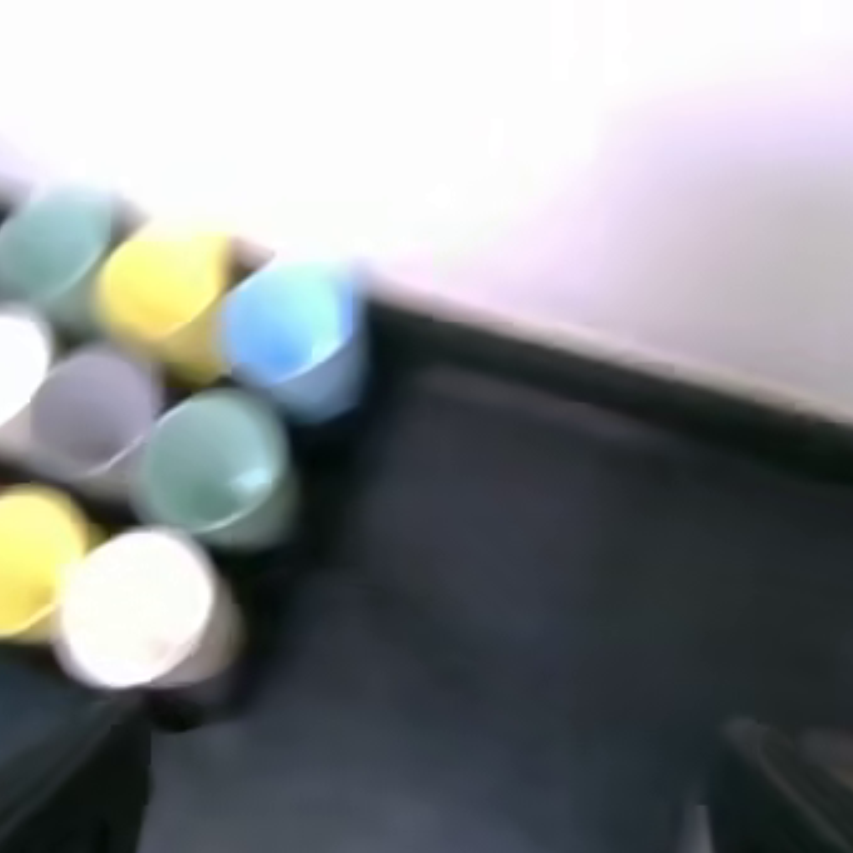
What width must the gripper clear to close on the mint cup at (217, 486)? Reply in plain English.
Maybe 7.8 centimeters.
Is the white cup at (149, 620)'s width under 10 centimeters?
Yes.
Give the depth of the mint cup at (217, 486) relative to the camera. Reply in plain English.
Around 44.4 centimeters.
What is the Euclidean distance between the mint cup at (217, 486) and the yellow cup at (26, 537)? Reply in plain English.
About 10.0 centimeters, straight-line.
How far away does the white cup at (149, 620) sit from the point where this was shot? Reply in plain English.
40.0 centimeters or so.
